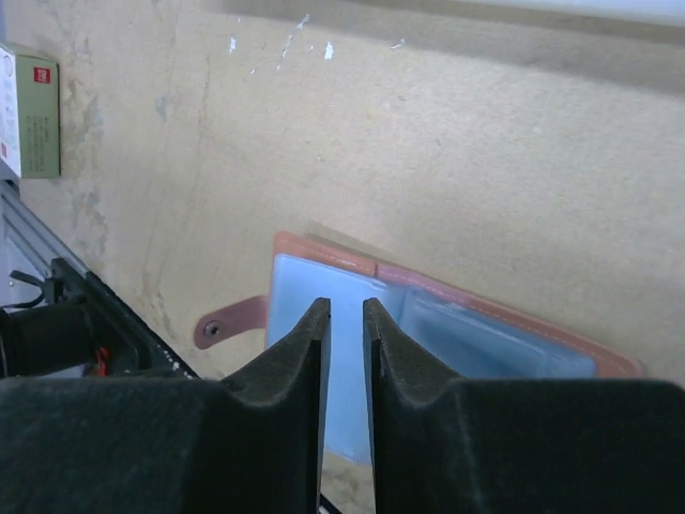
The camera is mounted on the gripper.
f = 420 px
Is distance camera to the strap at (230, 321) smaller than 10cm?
No

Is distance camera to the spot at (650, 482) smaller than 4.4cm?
Yes

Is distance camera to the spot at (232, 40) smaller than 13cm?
No

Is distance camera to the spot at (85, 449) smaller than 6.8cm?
Yes

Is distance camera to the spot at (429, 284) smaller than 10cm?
No

